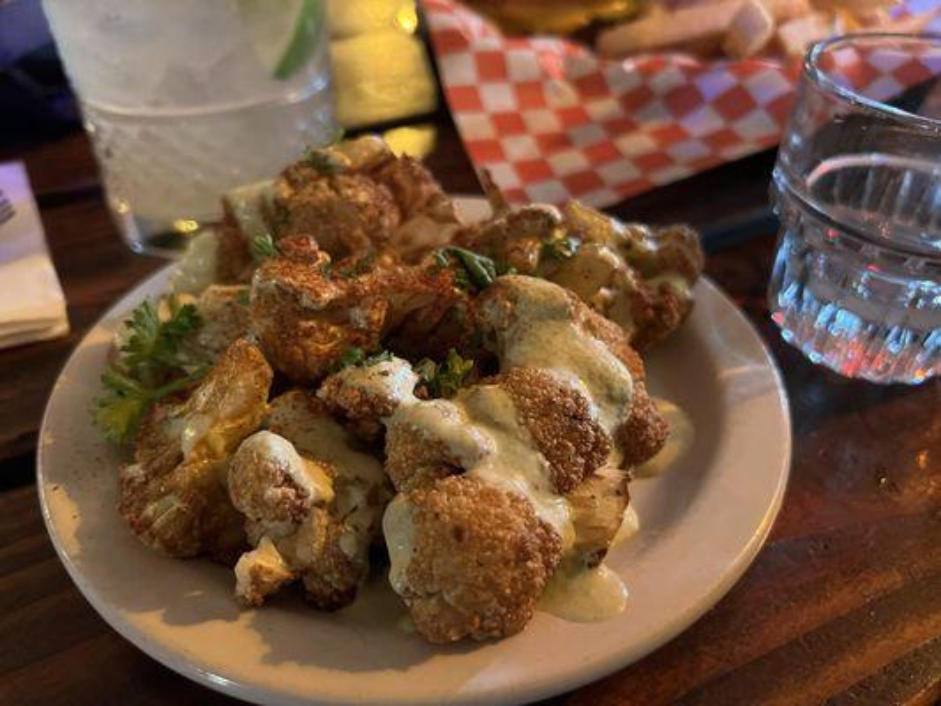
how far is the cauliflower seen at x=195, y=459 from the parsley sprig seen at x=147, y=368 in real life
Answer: 5.7 cm
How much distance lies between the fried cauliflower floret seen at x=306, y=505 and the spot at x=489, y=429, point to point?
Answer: 4.5 cm
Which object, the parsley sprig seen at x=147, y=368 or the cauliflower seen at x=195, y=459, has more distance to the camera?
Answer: The parsley sprig
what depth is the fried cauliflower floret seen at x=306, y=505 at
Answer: 30.2 cm
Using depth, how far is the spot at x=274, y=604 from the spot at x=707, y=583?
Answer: 9.8 cm
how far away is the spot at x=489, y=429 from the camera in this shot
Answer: 31.0 cm
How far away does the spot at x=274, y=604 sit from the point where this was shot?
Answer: 30.6 cm
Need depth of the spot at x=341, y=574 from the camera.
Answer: 30.4 cm
